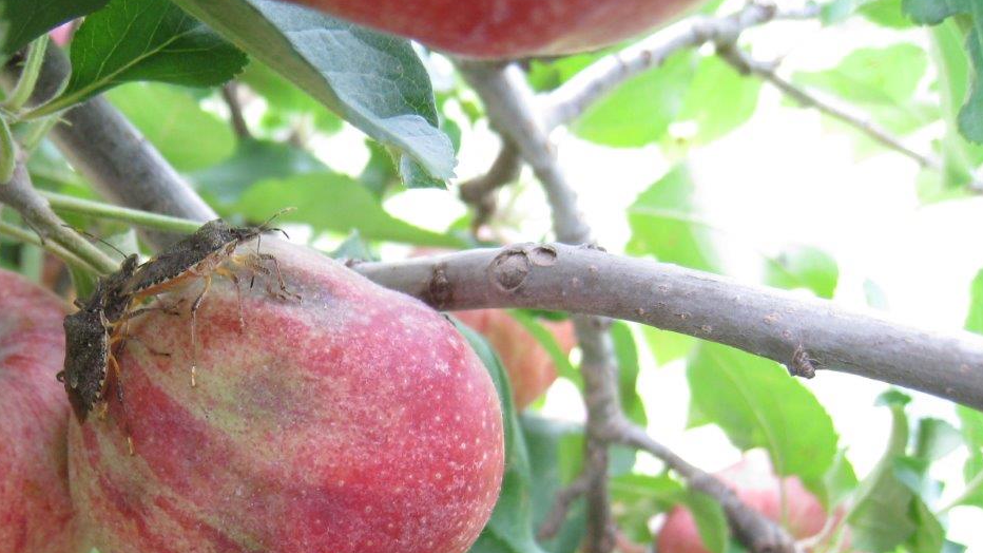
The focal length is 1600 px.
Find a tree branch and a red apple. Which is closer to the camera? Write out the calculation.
Tree branch: at (570, 230), depth ≈ 42.2 cm
Red apple: at (289, 447), depth ≈ 24.2 cm
Depths: 24.2 < 42.2
Closer to the camera: red apple
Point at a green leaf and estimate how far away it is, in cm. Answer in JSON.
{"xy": [512, 489], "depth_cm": 34.1}
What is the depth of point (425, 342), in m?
0.25
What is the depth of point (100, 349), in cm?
25.2
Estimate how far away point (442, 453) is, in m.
0.25
